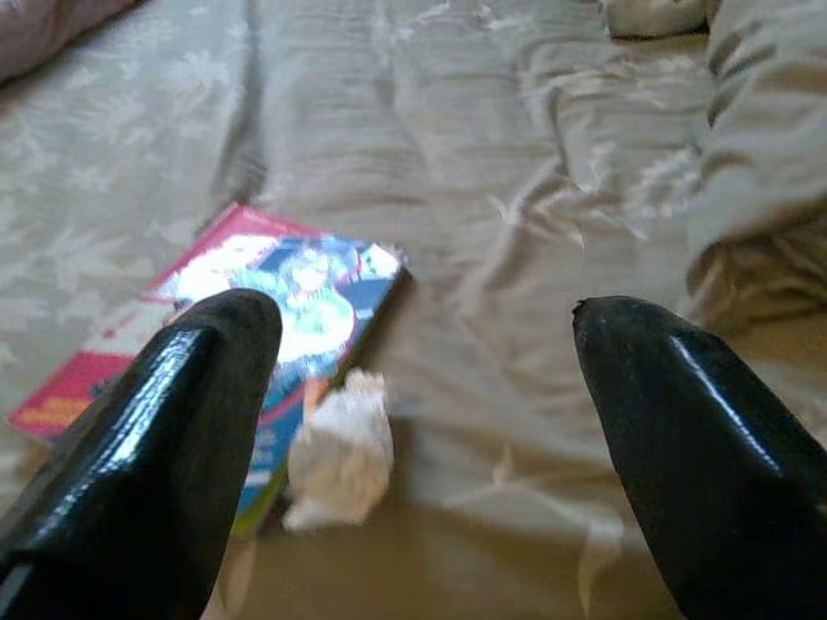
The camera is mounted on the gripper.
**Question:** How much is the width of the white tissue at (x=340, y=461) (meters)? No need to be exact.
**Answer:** Close to 0.04 m.

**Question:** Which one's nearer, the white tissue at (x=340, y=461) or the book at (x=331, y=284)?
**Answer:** The nearer one is the white tissue.

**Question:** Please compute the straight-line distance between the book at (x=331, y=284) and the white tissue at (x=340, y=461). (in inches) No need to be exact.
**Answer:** roughly 5 in

